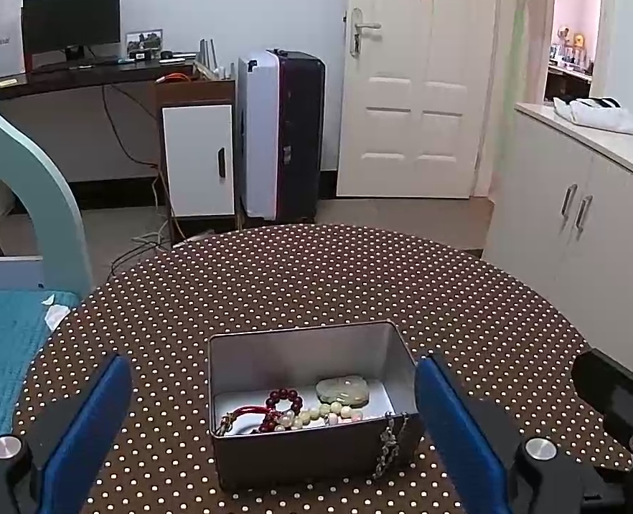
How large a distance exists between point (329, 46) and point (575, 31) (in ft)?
13.664

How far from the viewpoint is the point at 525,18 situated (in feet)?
6.476

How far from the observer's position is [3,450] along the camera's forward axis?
2.54 inches

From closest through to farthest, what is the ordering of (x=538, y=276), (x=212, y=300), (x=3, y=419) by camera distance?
(x=212, y=300), (x=3, y=419), (x=538, y=276)

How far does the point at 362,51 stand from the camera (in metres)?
2.008

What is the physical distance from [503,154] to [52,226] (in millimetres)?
2407

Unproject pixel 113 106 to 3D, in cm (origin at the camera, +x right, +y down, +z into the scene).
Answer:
(-102.5, -77.2, 198.7)

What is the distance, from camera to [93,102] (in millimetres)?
1951

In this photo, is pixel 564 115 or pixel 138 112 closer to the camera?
pixel 564 115

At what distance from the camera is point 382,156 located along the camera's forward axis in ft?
7.651

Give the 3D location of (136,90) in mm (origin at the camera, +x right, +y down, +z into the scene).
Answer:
(-898, -842, 1977)

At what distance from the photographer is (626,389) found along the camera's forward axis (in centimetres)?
10.4

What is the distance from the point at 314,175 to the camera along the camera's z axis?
1936 mm

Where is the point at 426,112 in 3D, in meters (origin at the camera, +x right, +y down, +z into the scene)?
(0.604, -0.766, 2.234)

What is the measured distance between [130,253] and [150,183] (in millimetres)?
540

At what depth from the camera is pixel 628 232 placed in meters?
0.883

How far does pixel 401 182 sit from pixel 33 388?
2295 millimetres

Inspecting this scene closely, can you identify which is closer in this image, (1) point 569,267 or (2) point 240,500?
(2) point 240,500

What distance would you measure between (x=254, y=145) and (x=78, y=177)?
3.613 ft

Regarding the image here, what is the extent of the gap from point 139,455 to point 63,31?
6.905 feet

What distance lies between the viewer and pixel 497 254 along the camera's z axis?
148.5cm

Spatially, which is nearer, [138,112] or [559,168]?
[559,168]

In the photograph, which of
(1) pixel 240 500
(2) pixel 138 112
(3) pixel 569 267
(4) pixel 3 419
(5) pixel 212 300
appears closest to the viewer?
(1) pixel 240 500
